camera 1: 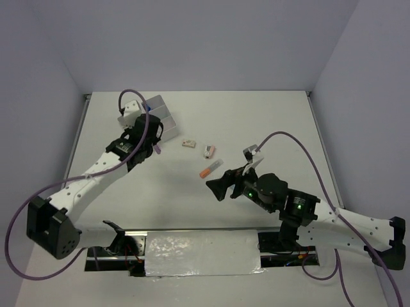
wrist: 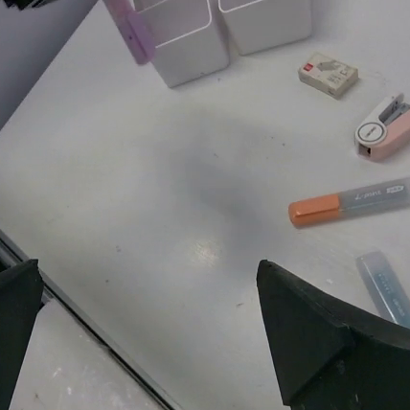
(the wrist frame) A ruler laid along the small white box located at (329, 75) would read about 2.2 inches.
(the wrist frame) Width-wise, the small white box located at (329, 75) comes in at 1.4 inches.
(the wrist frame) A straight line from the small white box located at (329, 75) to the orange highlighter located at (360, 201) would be 5.9 inches long.
